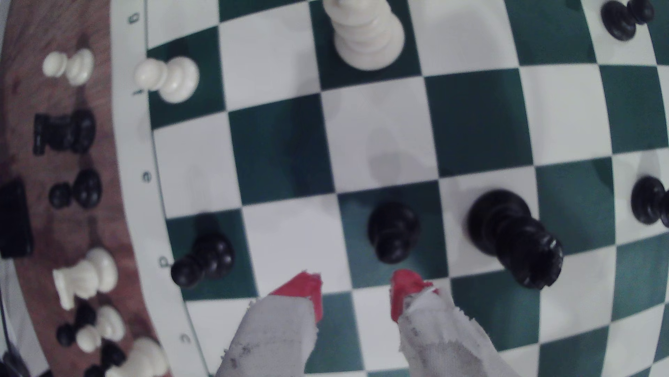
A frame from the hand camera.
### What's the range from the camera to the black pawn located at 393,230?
134 millimetres

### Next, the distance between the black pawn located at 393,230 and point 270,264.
56 millimetres

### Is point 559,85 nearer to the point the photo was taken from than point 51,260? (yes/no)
Yes

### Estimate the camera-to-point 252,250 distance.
165 millimetres

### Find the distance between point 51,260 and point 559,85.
265 millimetres

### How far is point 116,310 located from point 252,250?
89 millimetres

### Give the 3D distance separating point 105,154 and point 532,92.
185 millimetres

